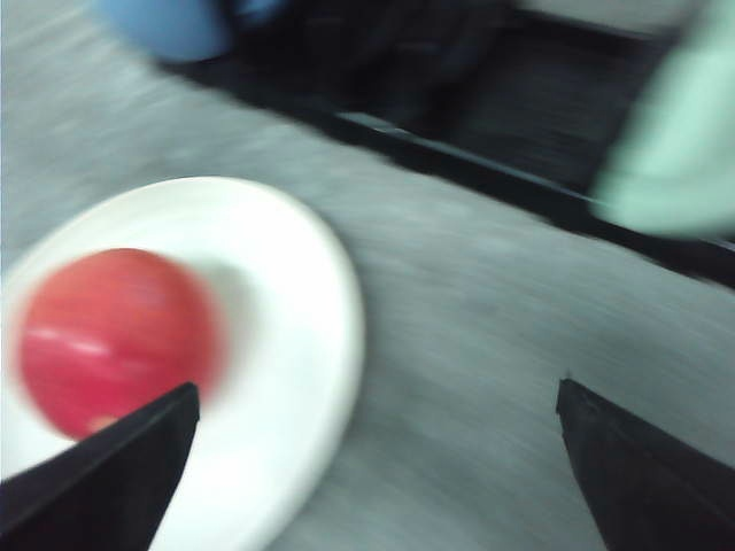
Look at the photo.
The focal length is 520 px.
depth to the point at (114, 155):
33.7 centimetres
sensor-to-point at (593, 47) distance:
28.5 centimetres
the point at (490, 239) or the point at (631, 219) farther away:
The point at (490, 239)
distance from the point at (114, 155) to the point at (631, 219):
30.8 centimetres
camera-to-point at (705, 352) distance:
20.8 centimetres
